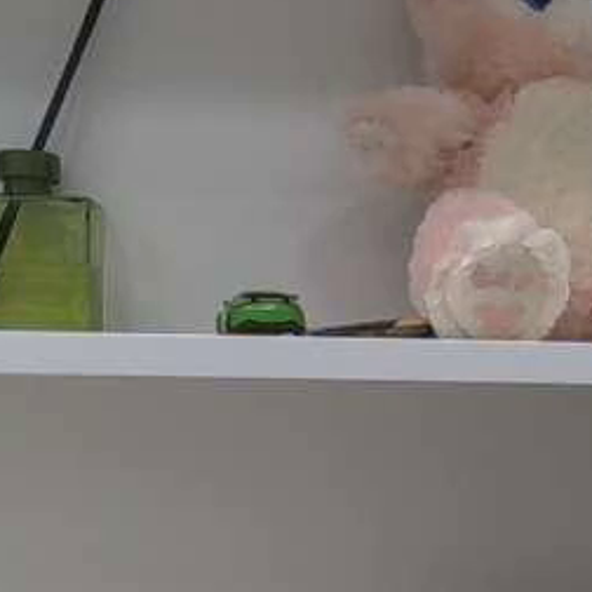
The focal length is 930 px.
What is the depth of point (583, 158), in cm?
50.8
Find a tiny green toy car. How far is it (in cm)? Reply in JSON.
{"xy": [257, 308], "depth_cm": 36.1}
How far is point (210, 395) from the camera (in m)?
0.481
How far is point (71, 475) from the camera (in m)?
0.628
